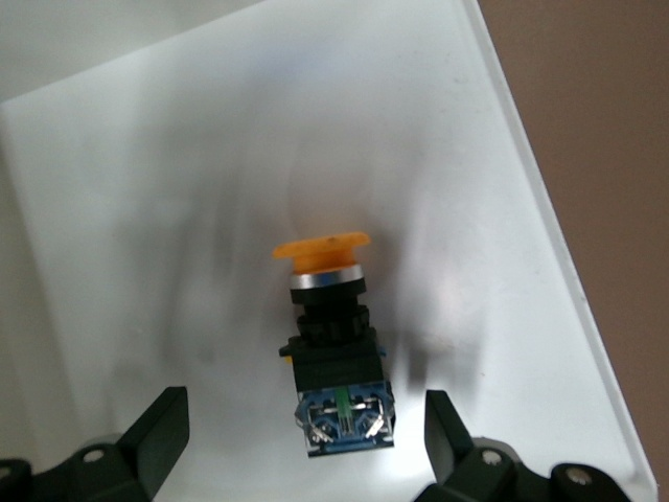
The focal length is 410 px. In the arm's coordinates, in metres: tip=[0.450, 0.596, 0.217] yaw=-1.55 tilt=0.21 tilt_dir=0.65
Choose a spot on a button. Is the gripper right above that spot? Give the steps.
Button: at (329, 325)
Where the gripper would land: (310, 399)
Error right in the image ~ 0.011 m
Error up in the image ~ 0.032 m
Image right, in the arm's axes = (cos(yaw), sin(yaw)) = (cos(-1.55), sin(-1.55)) = (0.021, -1.000)
Image up, in the arm's axes = (-sin(yaw), cos(yaw)) = (1.000, 0.021)
Move = error right * image right + error up * image up = 0.011 * (0.021, -1.000) + 0.032 * (1.000, 0.021) = (0.032, -0.010) m
Goal = tip + move = (0.450, 0.596) + (0.032, -0.010) = (0.482, 0.586) m
Length of the move = sqrt(0.032**2 + (-0.010)**2) = 0.034 m
Lined up (within 0.02 m)? 0.034 >= 0.02, so no
